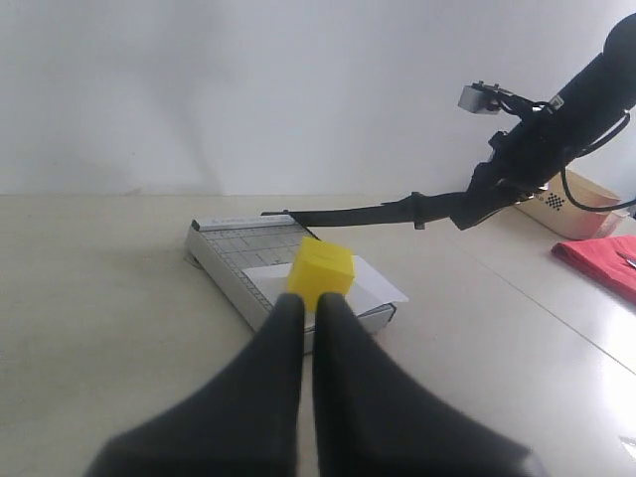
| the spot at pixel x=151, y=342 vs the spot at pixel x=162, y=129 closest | The spot at pixel x=151, y=342 |
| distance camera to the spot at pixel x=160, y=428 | 2.4 in |
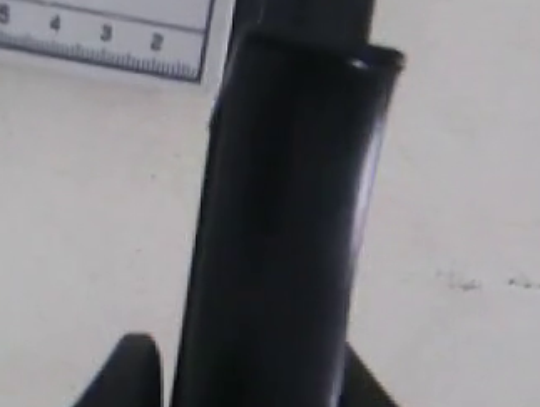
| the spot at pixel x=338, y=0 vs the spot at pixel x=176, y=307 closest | The spot at pixel x=338, y=0 |
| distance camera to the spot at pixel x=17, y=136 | 7.8 in |
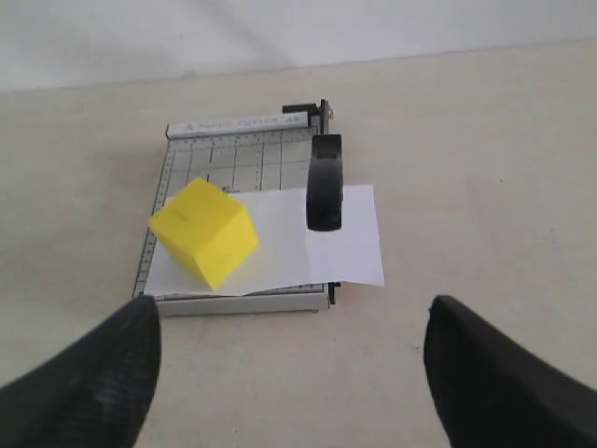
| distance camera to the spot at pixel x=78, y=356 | 3.4 in |
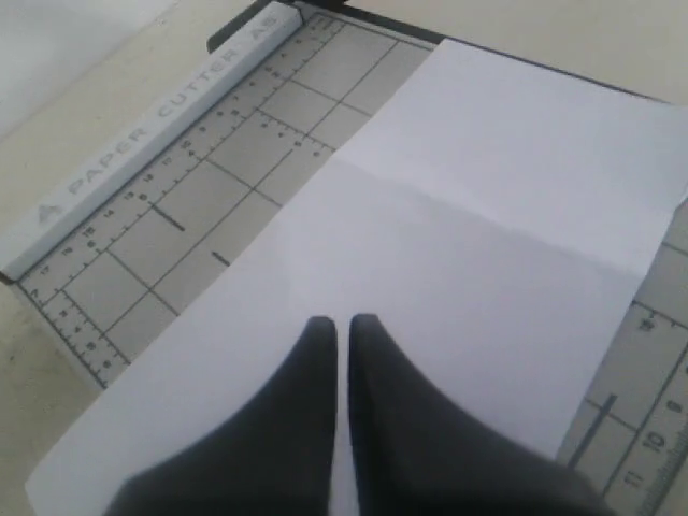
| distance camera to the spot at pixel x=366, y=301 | 6.2 in |
